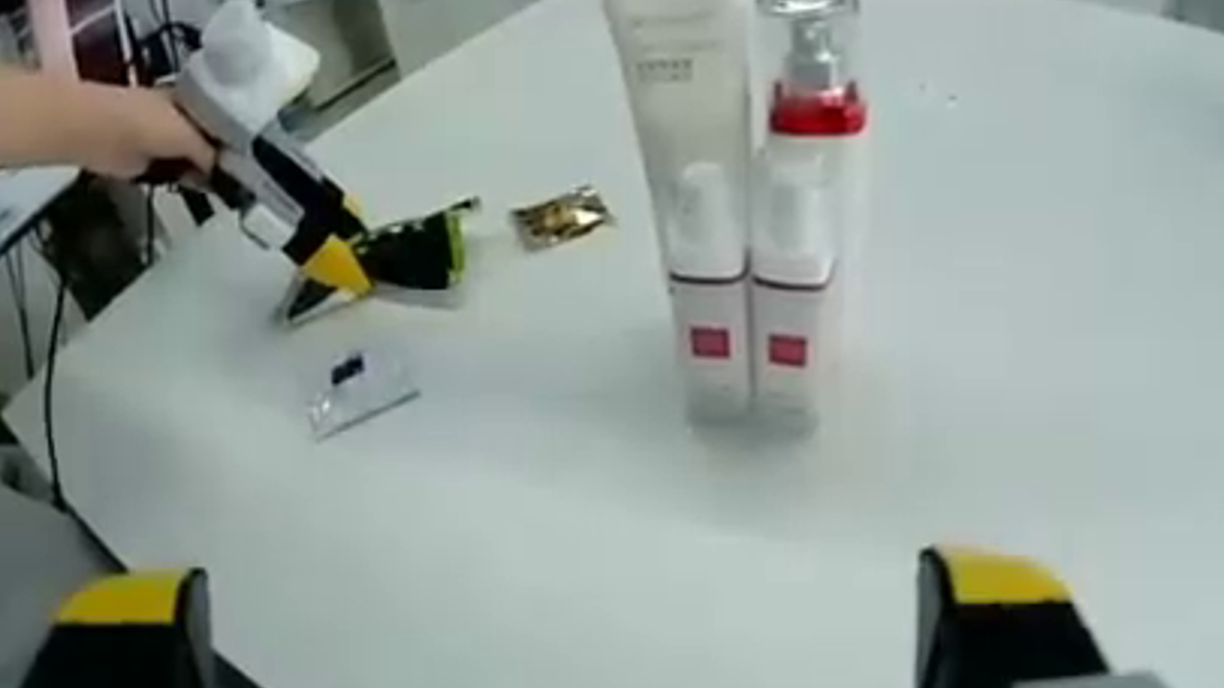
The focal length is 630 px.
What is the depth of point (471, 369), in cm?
33.2
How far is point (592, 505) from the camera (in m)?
0.248
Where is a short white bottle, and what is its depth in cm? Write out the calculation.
Position in the image: (703, 227)
Edges: (671, 292), (747, 290)
Size in pixels = √((747 - 671)² + (292 - 290)²) = 76 px
Physical size ≈ 2.8 cm
Distance = focal length · physical size / size in pixels = 630 · 2.8 / 76 = 23.2 cm
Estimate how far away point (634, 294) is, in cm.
35.6
